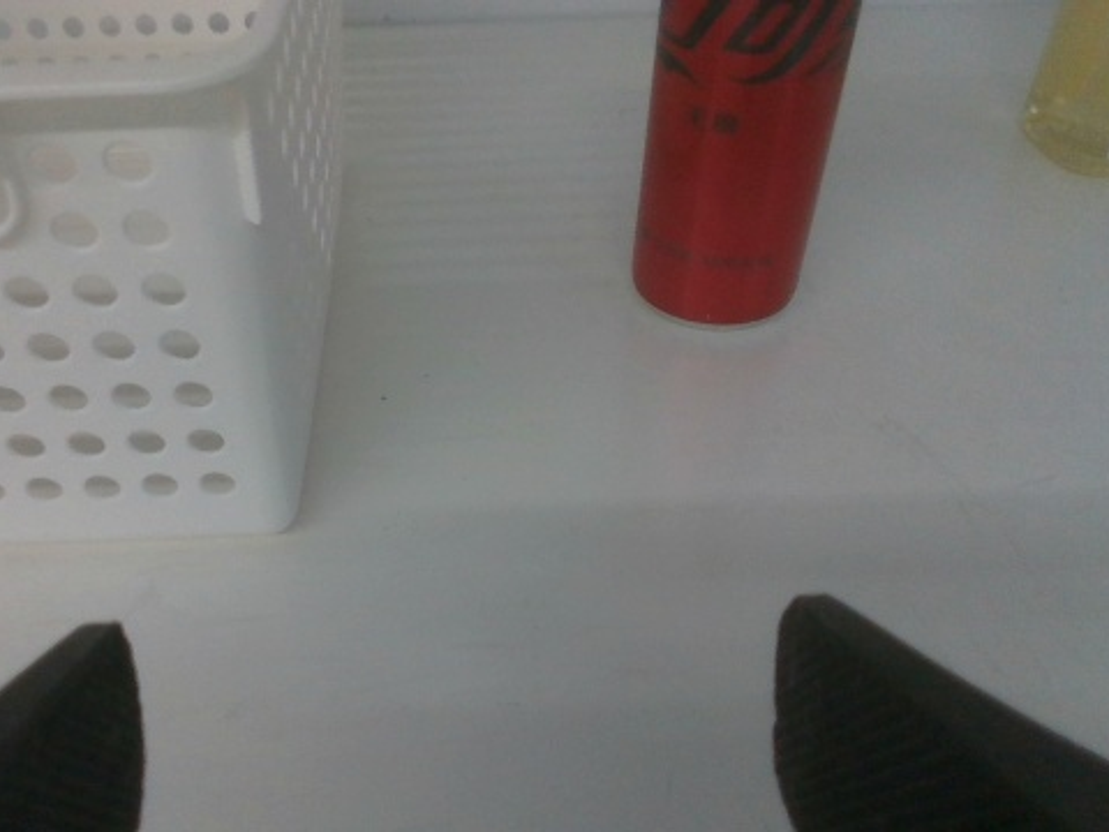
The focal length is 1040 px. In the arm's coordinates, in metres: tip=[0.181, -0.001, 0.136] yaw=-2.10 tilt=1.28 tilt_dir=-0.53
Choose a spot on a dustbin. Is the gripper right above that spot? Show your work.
Dustbin: pixel (91, 394)
Going straight down, the gripper lands: below the image
Error right in the image: about -0.089 m
Error up in the image: about 0.132 m
Image right, in the arm's axes = (cos(yaw), sin(yaw)) = (cos(-2.10), sin(-2.10)) = (-0.505, -0.863)
Image up, in the arm's axes = (-sin(yaw), cos(yaw)) = (0.863, -0.505)
Move = error right * image right + error up * image up = -0.089 * (-0.505, -0.863) + 0.132 * (0.863, -0.505) = (0.159, 0.010) m
Goal = tip + move = (0.181, -0.001) + (0.159, 0.010) = (0.340, 0.009) m
Length of the move = sqrt(0.159^2 + 0.010^2) = 0.159 m
Lined up (within 0.02 m)? 0.159 >= 0.02, so no
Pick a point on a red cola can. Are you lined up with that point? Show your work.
Red cola can: pixel (735, 162)
Going straight down, the gripper lands: below the image
Error right in the image: about 0.085 m
Error up in the image: about 0.207 m
Image right, in the arm's axes = (cos(yaw), sin(yaw)) = (cos(-2.10), sin(-2.10)) = (-0.505, -0.863)
Image up, in the arm's axes = (-sin(yaw), cos(yaw)) = (0.863, -0.505)
Move = error right * image right + error up * image up = 0.085 * (-0.505, -0.863) + 0.207 * (0.863, -0.505) = (0.136, -0.178) m
Goal = tip + move = (0.181, -0.001) + (0.136, -0.178) = (0.317, -0.179) m
Length of the move = sqrt(0.136^2 + (-0.178)^2) = 0.224 m
Lined up (within 0.02 m)? 0.224 >= 0.02, so no
